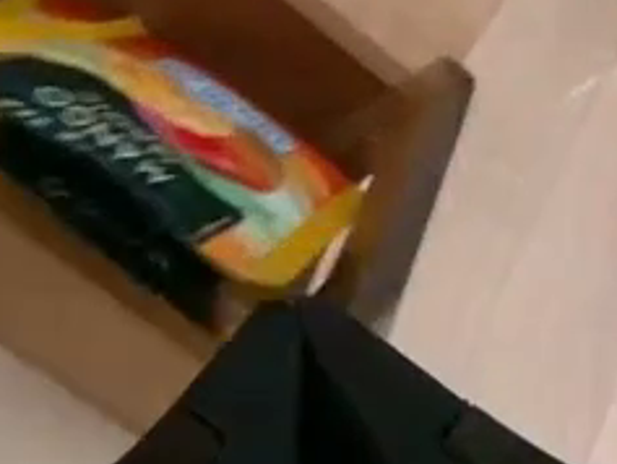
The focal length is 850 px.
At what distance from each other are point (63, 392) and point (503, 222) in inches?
5.53

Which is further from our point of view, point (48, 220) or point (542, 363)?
point (542, 363)

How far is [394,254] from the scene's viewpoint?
135 millimetres

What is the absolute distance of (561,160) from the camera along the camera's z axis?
277 millimetres

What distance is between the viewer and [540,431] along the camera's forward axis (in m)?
0.233

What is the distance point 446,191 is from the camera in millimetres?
243

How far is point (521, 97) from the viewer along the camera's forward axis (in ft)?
0.906

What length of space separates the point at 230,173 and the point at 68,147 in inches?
1.15

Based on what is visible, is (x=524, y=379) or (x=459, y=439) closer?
(x=459, y=439)

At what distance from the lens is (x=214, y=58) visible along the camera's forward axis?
0.175 meters

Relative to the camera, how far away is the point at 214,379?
81 millimetres

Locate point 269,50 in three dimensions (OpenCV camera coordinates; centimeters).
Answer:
(-0.8, -3.7, 17.2)

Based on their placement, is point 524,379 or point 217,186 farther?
point 524,379

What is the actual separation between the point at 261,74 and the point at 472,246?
9.2 cm

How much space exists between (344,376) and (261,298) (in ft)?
0.135

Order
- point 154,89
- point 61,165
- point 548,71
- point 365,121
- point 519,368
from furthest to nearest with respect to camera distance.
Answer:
point 548,71 > point 519,368 > point 365,121 > point 154,89 > point 61,165

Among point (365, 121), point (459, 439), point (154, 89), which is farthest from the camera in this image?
point (365, 121)

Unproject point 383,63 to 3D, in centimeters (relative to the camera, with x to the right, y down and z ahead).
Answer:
(1.4, -3.4, 17.0)

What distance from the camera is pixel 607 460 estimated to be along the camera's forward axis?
24.4 centimetres

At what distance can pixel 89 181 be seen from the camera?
0.388ft

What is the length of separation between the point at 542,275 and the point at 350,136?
4.07 inches

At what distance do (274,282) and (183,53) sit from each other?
0.241 ft

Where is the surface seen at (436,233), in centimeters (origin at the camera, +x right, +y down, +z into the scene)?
(3.3, 0.0, 23.4)
